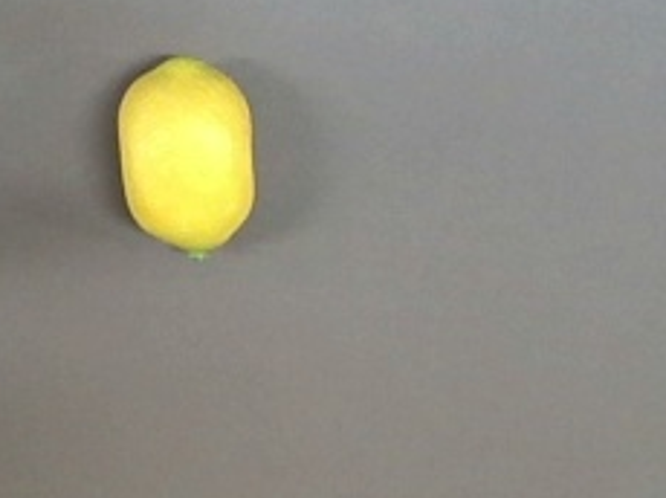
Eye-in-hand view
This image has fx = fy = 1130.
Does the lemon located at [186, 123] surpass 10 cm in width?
no
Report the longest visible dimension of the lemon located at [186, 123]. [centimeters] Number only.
8.5
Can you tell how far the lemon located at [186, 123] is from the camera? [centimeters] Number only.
46.0
